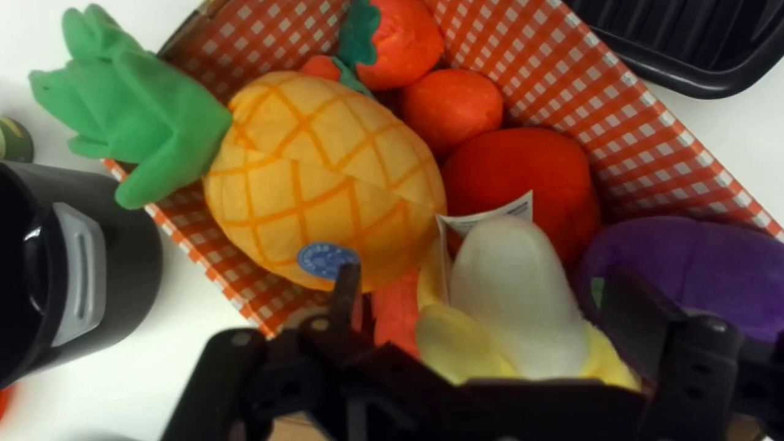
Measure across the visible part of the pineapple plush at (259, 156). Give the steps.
True size: about 14.6 cm
Edges: (61, 69), (436, 235)
Size in pixels = sqrt((436 - 61)^2 + (235 - 69)^2) = 410 px
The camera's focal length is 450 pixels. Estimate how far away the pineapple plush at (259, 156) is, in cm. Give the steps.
Distance from the camera = focal length * true size / size in pixels = 450 * 14.6 / 410 = 16.0 cm
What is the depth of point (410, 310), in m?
0.212
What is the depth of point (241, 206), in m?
0.163
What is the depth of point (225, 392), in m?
0.090
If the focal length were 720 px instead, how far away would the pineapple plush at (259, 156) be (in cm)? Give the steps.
Distance from the camera = focal length * true size / size in pixels = 720 * 14.6 / 410 = 25.6 cm
